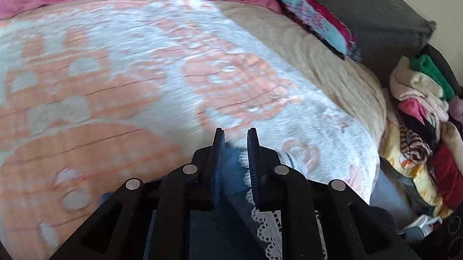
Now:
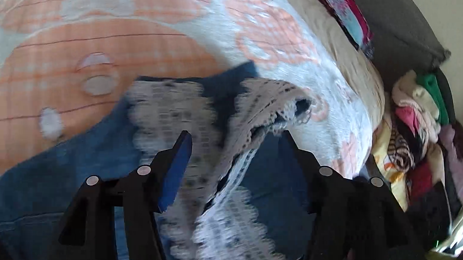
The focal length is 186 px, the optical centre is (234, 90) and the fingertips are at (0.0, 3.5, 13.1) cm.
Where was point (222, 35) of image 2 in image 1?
[182, 115]
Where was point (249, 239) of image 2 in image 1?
out of view
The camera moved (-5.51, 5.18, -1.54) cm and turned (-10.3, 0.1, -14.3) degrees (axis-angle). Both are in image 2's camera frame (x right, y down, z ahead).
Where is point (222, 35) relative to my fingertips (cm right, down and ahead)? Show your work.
Match in image 1: (182, 115)
Lens distortion: small
With the camera's turn undone = (182, 115) rotated by (10.3, -0.1, 14.3) degrees = (181, 68)
Parallax in x = 181 - 222 = -41 px
Pixels from centre = 181 - 234 = -53 px
Depth = (focal length * move right - pixels from centre * move ahead) / parallax = (186 * (-5.51) - (-53) * (-1.54)) / (-41) = (-1024.86 - 81.62) / (-41) = -1106.48 / (-41) = 27.0 cm
Right of the camera: about -1.8 cm
Down from the camera: about -8.3 cm
From the fingertips = (right, down, depth) - fingertips = (-1.8, -8.3, 27.0) - (0.0, 3.5, 13.1) = (-1.8, -11.8, 13.9) cm
Would closing now pinch that exact spot? no
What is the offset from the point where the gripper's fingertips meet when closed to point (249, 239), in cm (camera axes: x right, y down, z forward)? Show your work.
Match in image 1: out of view, so can't triangulate
Depth: about 12.2 cm
Right of the camera: about 1.3 cm
Down from the camera: about 13.0 cm
From the fingertips = (right, down, depth) - fingertips = (1.3, 13.0, 12.2) - (0.0, 3.5, 13.1) = (1.3, 9.5, -0.9) cm
Would closing now pinch that exact spot? no
